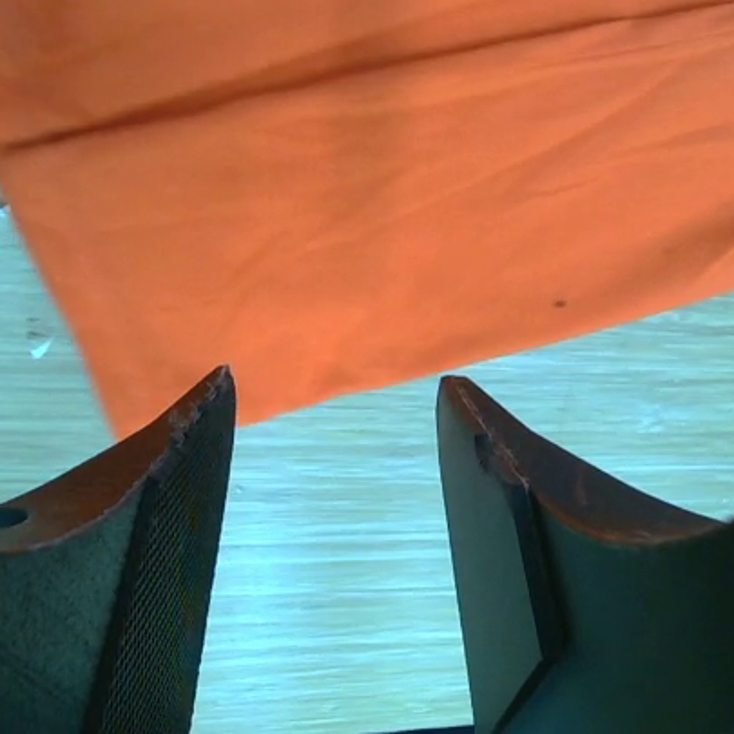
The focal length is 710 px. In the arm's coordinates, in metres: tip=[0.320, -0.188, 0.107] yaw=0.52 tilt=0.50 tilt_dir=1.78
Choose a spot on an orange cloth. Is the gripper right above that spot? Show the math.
Orange cloth: pixel (325, 127)
Going straight down, the gripper lands at: (295, 244)
Error right in the image ≈ 0.011 m
Error up in the image ≈ 0.039 m
Image right, in the arm's axes = (cos(yaw), sin(yaw)) = (cos(0.52), sin(0.52)) = (0.868, 0.497)
Image up, in the arm's axes = (-sin(yaw), cos(yaw)) = (-0.497, 0.868)
Move = error right * image right + error up * image up = 0.011 * (0.868, 0.497) + 0.039 * (-0.497, 0.868) = (-0.010, 0.039) m
New position = tip + move = (0.320, -0.188) + (-0.010, 0.039) = (0.310, -0.149) m
Length of the move = sqrt((-0.010)^2 + 0.039^2) = 0.040 m
Lined up (within 0.02 m)? 0.040 >= 0.02, so no
